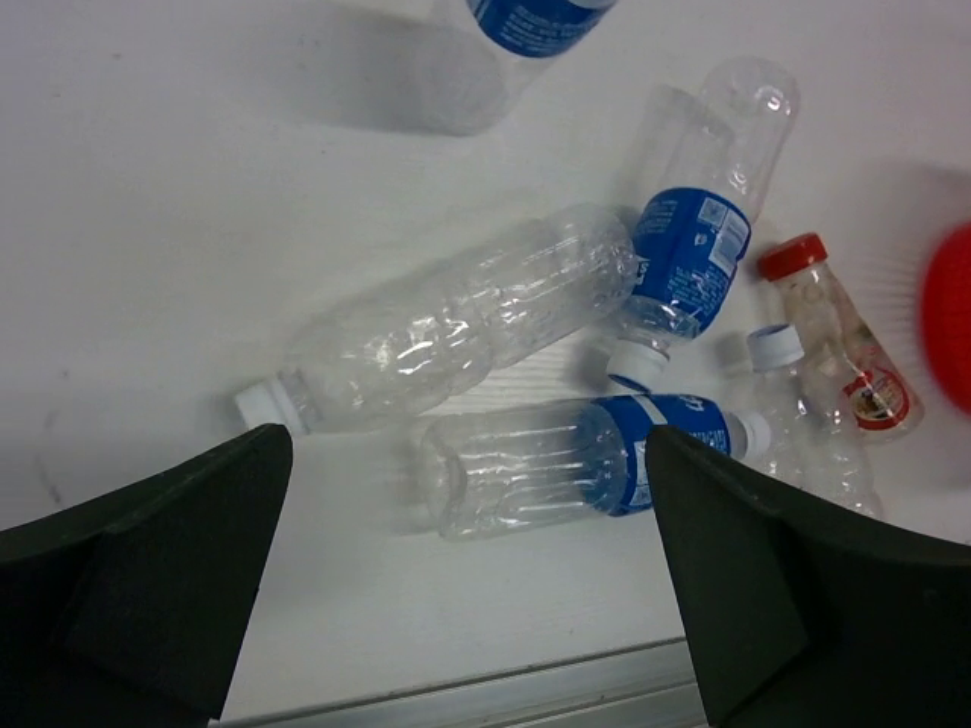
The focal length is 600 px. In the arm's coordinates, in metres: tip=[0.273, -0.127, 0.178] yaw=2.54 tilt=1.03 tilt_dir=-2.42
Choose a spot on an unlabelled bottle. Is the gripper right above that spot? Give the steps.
Unlabelled bottle: pixel (419, 340)
Where the gripper would land: (357, 434)
Gap right in the picture ~ 0.032 m
Gap up in the picture ~ 0.050 m
Picture right, in the arm's axes = (cos(yaw), sin(yaw)) = (cos(2.54), sin(2.54)) = (-0.824, 0.566)
Picture up, in the arm's axes = (-sin(yaw), cos(yaw)) = (-0.566, -0.824)
Move = gap right * picture right + gap up * picture up = 0.032 * (-0.824, 0.566) + 0.050 * (-0.566, -0.824) = (-0.055, -0.023) m
Goal = tip + move = (0.273, -0.127) + (-0.055, -0.023) = (0.218, -0.150) m
Distance to move = sqrt((-0.055)**2 + (-0.023)**2) = 0.060 m
Lined up (within 0.02 m)? 0.060 >= 0.02, so no
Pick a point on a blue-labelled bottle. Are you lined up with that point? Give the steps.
Blue-labelled bottle: pixel (554, 463)
Where the gripper would land: (357, 434)
Gap right in the picture ~ 0.115 m
Gap up in the picture ~ -0.018 m
Picture right, in the arm's axes = (cos(yaw), sin(yaw)) = (cos(2.54), sin(2.54)) = (-0.824, 0.566)
Picture up, in the arm's axes = (-sin(yaw), cos(yaw)) = (-0.566, -0.824)
Move = gap right * picture right + gap up * picture up = 0.115 * (-0.824, 0.566) + (-0.018) * (-0.566, -0.824) = (-0.085, 0.080) m
Goal = tip + move = (0.273, -0.127) + (-0.085, 0.080) = (0.188, -0.047) m
Distance to move = sqrt((-0.085)**2 + 0.080**2) = 0.117 m
Lined up (within 0.02 m)? 0.117 >= 0.02, so no
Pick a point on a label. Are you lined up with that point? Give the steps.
Label: pixel (692, 235)
Where the gripper would land: (357, 434)
Gap right in the picture ~ 0.169 m
Gap up in the picture ~ 0.106 m
Picture right, in the arm's axes = (cos(yaw), sin(yaw)) = (cos(2.54), sin(2.54)) = (-0.824, 0.566)
Picture up, in the arm's axes = (-sin(yaw), cos(yaw)) = (-0.566, -0.824)
Move = gap right * picture right + gap up * picture up = 0.169 * (-0.824, 0.566) + 0.106 * (-0.566, -0.824) = (-0.199, 0.008) m
Goal = tip + move = (0.273, -0.127) + (-0.199, 0.008) = (0.074, -0.119) m
Distance to move = sqrt((-0.199)**2 + 0.008**2) = 0.199 m
Lined up (within 0.02 m)? 0.199 >= 0.02, so no
